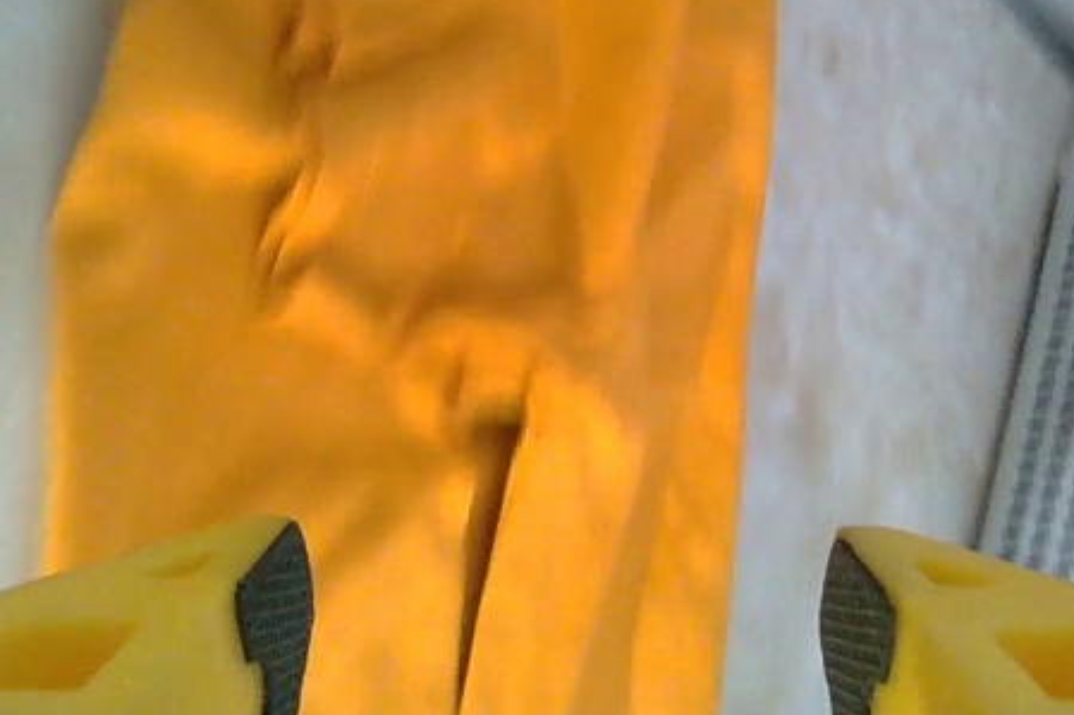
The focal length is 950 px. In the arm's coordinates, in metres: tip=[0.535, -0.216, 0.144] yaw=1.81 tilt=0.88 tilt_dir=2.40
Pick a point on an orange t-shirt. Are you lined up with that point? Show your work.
Orange t-shirt: pixel (407, 120)
Going straight down, the gripper lands at: (115, 394)
Error right in the picture ≈ 0.061 m
Error up in the picture ≈ 0.057 m
Picture right, in the arm's axes = (cos(yaw), sin(yaw)) = (cos(1.81), sin(1.81)) = (-0.237, 0.972)
Picture up, in the arm's axes = (-sin(yaw), cos(yaw)) = (-0.972, -0.237)
Move = error right × picture right + error up × picture up = 0.061 × (-0.237, 0.972) + 0.057 × (-0.972, -0.237) = (-0.070, 0.046) m
Target = tip + move = (0.535, -0.216) + (-0.070, 0.046) = (0.465, -0.170) m
Length of the move = √((-0.070)² + 0.046²) = 0.084 m
Lined up (within 0.02 m)? 0.084 ≥ 0.02, so no
